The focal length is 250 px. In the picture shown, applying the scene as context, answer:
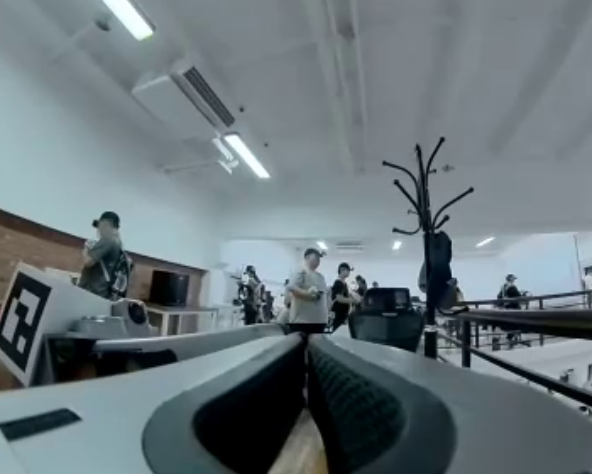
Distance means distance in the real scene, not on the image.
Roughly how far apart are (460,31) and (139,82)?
12.316 feet

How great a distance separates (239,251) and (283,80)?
3.77 metres

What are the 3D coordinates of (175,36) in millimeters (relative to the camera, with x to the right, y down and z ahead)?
(-1364, -2178, 2188)

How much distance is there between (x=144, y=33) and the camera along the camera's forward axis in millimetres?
1703

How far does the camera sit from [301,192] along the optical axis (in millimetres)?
5336

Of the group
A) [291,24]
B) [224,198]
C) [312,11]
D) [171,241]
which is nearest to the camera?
[312,11]

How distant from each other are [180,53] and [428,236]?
3.18m

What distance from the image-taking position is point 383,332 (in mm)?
1759

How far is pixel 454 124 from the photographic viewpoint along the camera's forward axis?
11.746 ft

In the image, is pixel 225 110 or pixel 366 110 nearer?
pixel 225 110

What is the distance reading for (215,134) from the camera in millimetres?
3113

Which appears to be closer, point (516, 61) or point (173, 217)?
point (516, 61)

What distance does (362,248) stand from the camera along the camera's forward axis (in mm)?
5182

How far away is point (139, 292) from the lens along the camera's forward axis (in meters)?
3.56

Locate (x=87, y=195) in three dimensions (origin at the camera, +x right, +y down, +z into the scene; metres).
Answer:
(-2.907, -0.511, 2.977)

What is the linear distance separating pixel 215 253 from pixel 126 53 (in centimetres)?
422.4

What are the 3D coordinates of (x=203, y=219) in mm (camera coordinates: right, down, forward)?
(-1962, -356, 5282)

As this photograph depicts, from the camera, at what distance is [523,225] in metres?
4.27

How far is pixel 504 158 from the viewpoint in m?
4.16

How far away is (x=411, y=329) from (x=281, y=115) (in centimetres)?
346.2

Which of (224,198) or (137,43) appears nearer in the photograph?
(137,43)

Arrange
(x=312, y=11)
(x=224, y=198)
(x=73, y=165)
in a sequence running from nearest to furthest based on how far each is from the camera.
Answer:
1. (x=312, y=11)
2. (x=73, y=165)
3. (x=224, y=198)

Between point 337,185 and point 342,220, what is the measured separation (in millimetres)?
752
